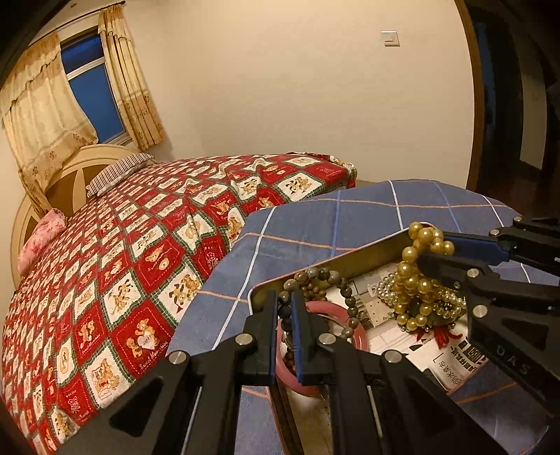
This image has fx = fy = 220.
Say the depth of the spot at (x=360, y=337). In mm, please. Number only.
151
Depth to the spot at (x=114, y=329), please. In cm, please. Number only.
22.0
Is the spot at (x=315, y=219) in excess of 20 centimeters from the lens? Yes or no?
yes
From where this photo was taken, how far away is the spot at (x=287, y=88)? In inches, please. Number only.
46.9
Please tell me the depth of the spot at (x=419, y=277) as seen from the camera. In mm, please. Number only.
127
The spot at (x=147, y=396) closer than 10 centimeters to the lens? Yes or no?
yes
